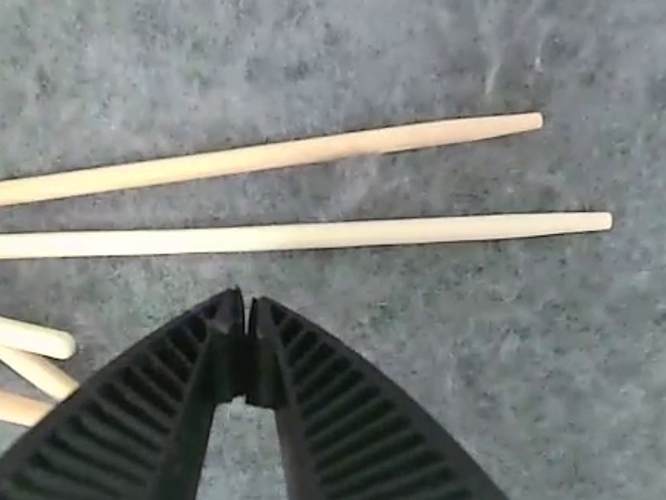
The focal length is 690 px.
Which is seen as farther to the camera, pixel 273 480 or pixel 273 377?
pixel 273 480

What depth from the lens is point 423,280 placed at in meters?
0.162

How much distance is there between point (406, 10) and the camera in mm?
159

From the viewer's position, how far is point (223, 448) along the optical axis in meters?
0.160

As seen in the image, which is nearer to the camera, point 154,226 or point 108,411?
point 108,411

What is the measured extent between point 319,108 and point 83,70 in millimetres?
55

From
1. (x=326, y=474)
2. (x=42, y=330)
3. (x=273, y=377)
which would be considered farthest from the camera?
(x=42, y=330)

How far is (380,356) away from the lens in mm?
162

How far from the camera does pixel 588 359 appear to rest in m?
0.166

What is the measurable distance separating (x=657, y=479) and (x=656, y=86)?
9.1cm

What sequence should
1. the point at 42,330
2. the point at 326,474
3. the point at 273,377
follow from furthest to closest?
the point at 42,330 → the point at 273,377 → the point at 326,474

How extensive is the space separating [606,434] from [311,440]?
0.098m

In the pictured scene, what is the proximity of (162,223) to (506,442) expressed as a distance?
0.308 ft

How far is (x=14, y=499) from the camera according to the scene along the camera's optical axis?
0.081 m

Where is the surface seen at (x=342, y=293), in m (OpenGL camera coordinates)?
(0.002, -0.010, -0.161)

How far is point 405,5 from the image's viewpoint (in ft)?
0.521

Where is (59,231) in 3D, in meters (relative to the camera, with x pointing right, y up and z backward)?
(-0.063, 0.004, -0.156)

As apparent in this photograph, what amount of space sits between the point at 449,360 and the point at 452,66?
0.068m

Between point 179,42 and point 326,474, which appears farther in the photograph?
point 179,42

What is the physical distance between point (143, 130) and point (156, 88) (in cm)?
1.0

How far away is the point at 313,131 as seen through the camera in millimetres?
159

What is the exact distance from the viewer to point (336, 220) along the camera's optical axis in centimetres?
16.0

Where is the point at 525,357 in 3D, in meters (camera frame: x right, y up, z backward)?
(0.044, -0.025, -0.165)
